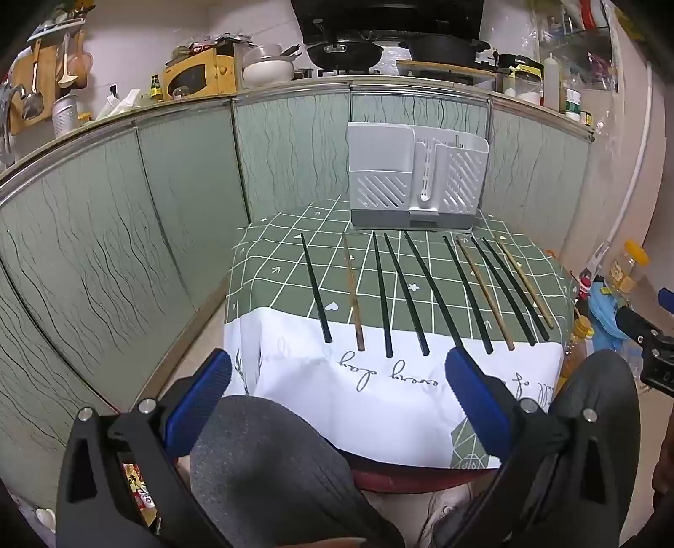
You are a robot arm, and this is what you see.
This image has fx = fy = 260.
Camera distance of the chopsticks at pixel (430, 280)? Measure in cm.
33.9 cm

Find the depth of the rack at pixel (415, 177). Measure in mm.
397 mm

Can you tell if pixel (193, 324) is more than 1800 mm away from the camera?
no

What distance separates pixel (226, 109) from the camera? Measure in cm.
74.8 cm

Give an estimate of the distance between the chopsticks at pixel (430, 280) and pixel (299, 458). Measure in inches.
10.7 in

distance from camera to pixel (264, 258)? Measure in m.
0.393 m

